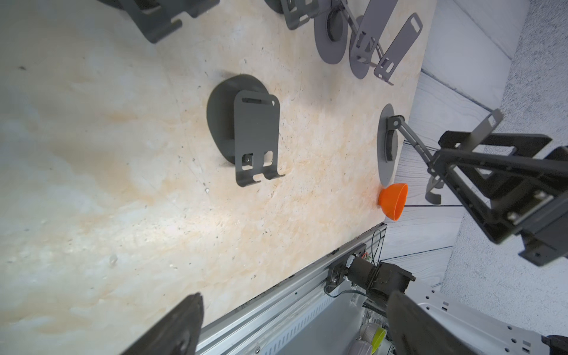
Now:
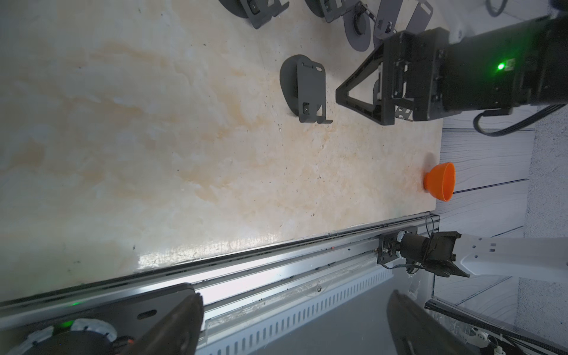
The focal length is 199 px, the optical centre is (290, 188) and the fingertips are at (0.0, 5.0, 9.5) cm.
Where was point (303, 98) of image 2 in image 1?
[243, 147]
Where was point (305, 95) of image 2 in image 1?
[246, 143]
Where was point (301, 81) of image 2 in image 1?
[240, 124]
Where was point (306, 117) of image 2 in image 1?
[246, 173]
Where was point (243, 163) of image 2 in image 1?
[140, 254]
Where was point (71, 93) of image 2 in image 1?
out of view
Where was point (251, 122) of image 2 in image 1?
[153, 191]
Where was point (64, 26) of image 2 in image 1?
out of view
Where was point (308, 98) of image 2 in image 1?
[251, 146]
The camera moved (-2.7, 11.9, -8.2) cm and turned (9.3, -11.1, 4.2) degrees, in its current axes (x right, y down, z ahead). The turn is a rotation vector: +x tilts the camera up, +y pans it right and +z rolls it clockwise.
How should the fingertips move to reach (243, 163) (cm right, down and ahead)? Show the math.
Match in image 1: (140, 254)
Lens distortion: small
Corrected for the turn = (140, 254) rotated by (-9.3, 11.1, -4.2) degrees = (191, 291)
Disparity in y = 291 - 163 = 128 px
Pixels from centre = 291 - 188 = 103 px
Depth = (focal length * move down - pixels from centre * move ahead) / disparity = (199 * 11.9 - 103 * (-8.2)) / 128 = (2368.1 - (-844.6)) / 128 = 3212.7 / 128 = 25.1 cm
Right of the camera ~ -6.0 cm
Down from the camera ~ -2.9 cm
From the fingertips = (right, down, depth) - fingertips = (-6.0, -2.9, 25.1) - (0.0, 5.0, 9.5) = (-6.0, -7.9, 15.6) cm
Between the fingers? no
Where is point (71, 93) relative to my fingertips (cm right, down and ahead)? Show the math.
Match in image 1: out of view, so can't triangulate
Depth by eye ~ 16.3 cm
Right of the camera ~ -18.0 cm
Down from the camera ~ -7.3 cm
From the fingertips = (right, down, depth) - fingertips = (-18.0, -7.3, 16.3) - (0.0, 5.0, 9.5) = (-18.0, -12.3, 6.8) cm
Between the fingers? no
